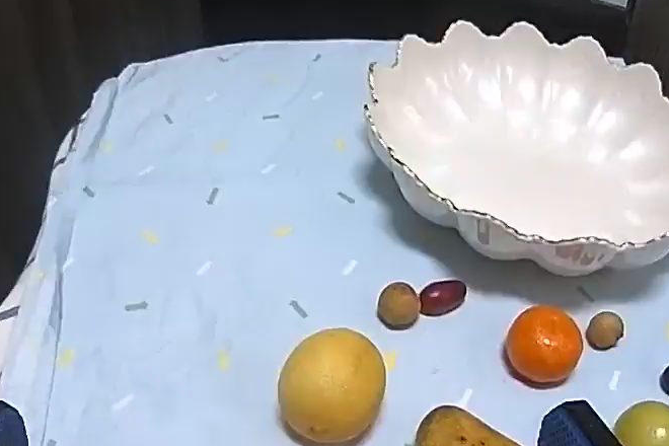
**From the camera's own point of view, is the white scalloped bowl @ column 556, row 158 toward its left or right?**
Right

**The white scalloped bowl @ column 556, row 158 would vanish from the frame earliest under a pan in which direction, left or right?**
Left

